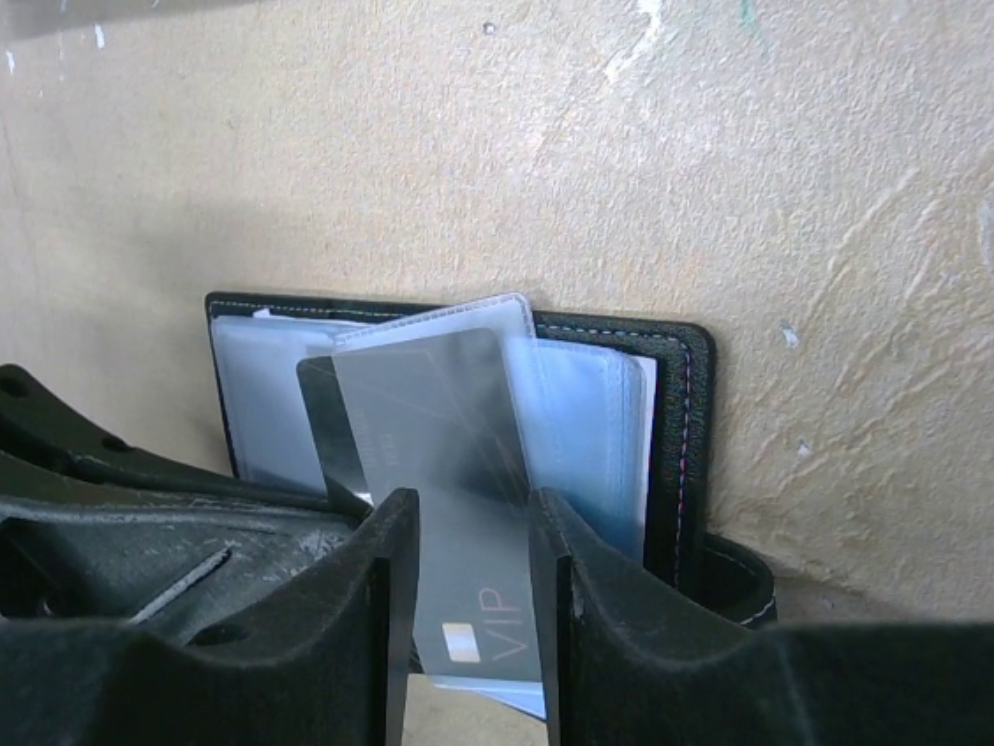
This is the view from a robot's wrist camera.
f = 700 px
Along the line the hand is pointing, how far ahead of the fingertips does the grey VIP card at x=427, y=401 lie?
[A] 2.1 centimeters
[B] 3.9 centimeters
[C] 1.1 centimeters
[A]
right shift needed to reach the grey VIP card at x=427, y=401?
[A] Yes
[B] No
[B]
